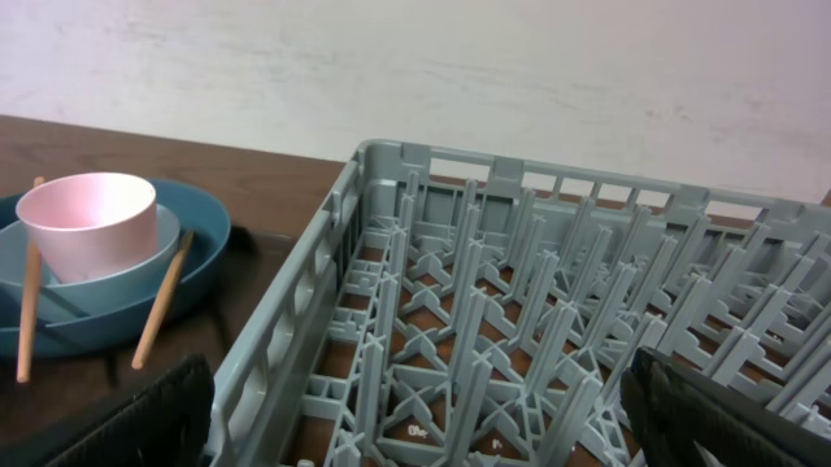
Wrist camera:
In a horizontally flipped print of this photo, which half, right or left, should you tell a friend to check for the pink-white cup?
right
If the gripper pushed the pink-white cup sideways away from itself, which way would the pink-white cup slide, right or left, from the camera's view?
left
